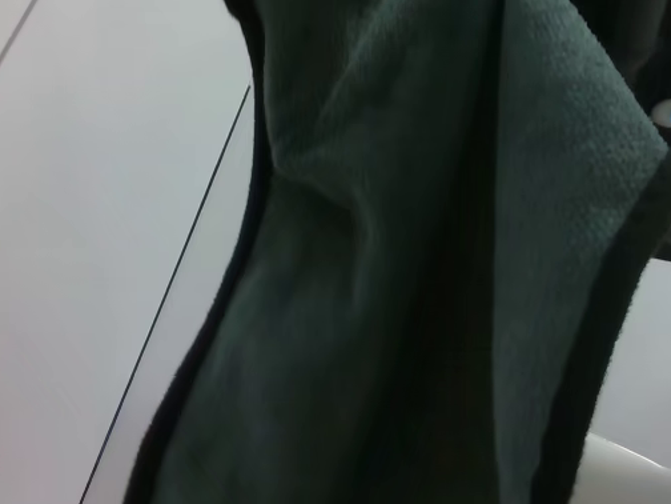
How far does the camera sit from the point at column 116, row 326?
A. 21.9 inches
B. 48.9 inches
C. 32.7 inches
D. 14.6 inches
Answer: C
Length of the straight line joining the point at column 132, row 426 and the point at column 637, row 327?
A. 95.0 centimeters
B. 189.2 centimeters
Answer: A
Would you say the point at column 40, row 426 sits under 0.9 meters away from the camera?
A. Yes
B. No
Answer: A
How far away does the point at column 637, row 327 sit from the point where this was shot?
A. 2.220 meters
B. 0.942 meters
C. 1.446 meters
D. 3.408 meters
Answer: C
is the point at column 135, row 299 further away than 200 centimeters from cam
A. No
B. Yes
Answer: A
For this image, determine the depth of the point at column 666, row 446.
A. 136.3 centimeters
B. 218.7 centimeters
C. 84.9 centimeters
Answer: A
